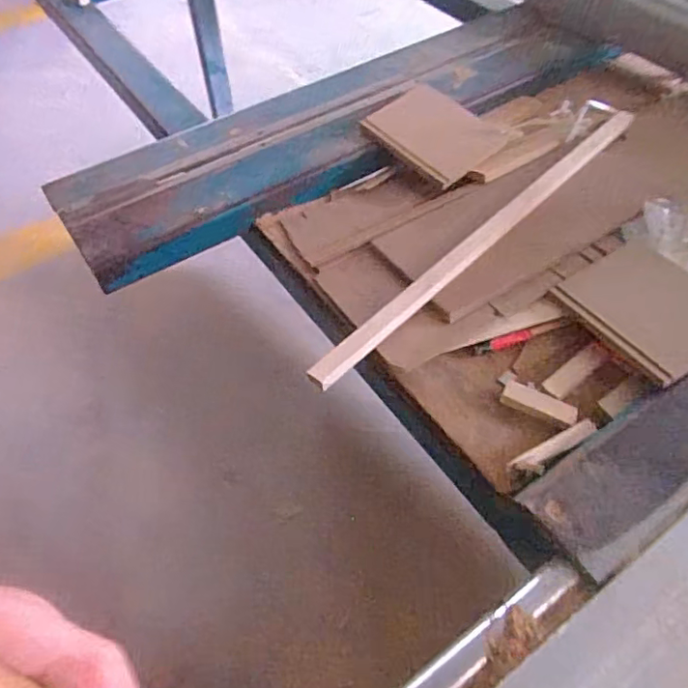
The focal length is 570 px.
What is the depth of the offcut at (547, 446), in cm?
41.3
